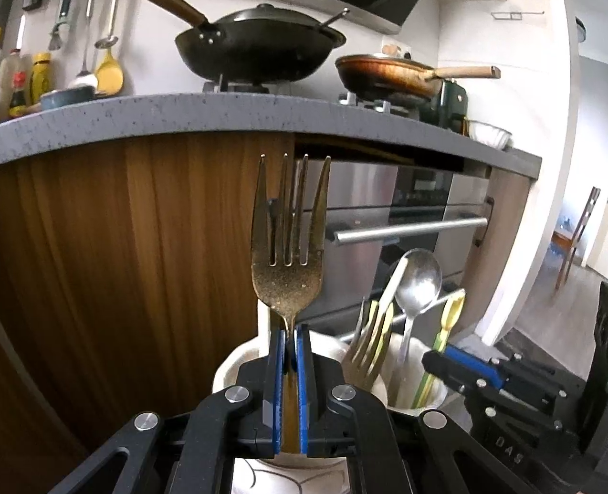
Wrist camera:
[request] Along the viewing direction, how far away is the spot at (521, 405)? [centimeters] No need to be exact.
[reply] 12
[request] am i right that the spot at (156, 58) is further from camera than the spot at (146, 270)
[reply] yep
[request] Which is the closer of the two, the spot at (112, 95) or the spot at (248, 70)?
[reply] spot at (248, 70)
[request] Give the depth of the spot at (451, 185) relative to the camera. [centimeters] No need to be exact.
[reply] 60
